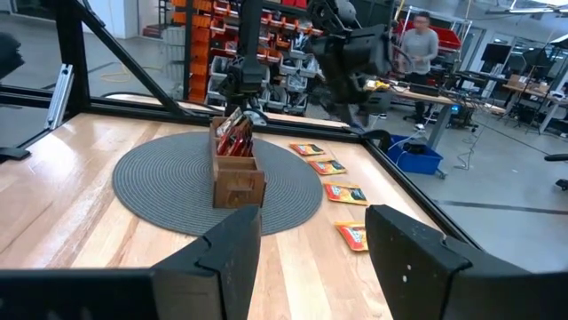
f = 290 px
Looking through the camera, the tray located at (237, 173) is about 16.9 inches away.
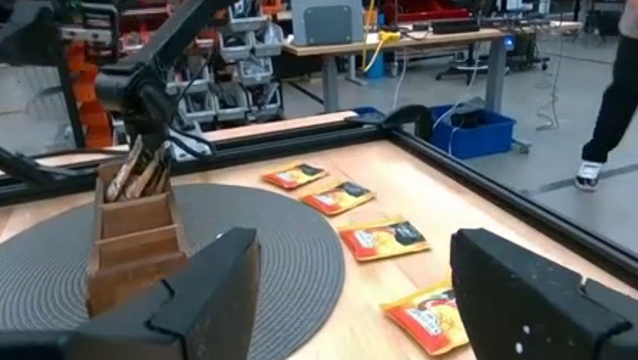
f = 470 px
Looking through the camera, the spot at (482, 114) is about 106.9 inches away.
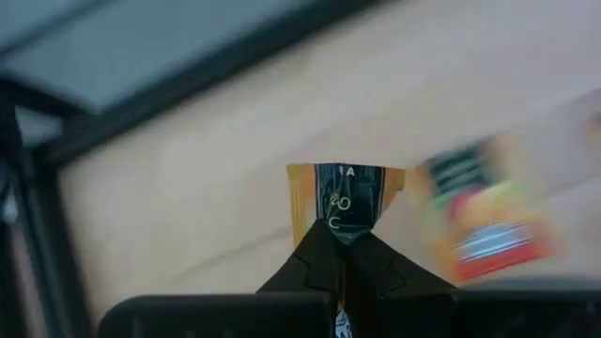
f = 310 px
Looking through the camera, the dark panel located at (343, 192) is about 3.6 inches away.
